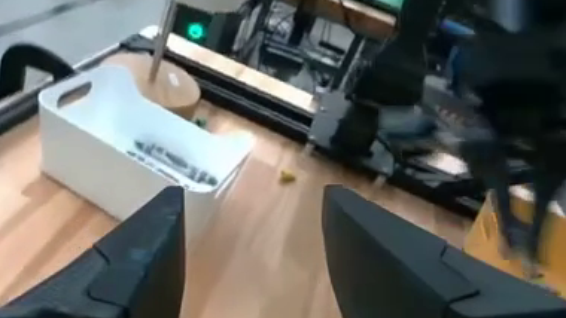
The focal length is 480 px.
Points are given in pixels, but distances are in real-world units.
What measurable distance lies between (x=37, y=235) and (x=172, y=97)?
272 mm

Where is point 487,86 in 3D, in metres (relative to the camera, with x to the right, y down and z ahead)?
(0.136, -0.049, 0.342)

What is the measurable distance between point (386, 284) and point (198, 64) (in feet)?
2.38

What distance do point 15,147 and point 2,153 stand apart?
0.057 ft

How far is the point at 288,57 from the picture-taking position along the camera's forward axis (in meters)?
2.72

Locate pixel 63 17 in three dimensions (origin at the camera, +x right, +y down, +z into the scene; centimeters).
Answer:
(-135.8, -87.9, 278.2)

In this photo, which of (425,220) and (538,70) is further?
(425,220)

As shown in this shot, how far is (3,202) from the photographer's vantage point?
0.42 metres

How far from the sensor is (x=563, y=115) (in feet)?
1.09

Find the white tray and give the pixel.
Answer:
[137, 146]

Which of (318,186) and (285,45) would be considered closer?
(318,186)

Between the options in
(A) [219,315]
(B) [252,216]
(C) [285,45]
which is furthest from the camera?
(C) [285,45]

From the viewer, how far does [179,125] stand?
53.4 centimetres

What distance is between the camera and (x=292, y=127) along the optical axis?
0.71 meters

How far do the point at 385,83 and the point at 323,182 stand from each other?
151mm

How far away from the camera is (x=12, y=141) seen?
1.583 ft

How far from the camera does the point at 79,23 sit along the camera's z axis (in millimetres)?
2810

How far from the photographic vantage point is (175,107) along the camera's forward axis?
0.60 meters
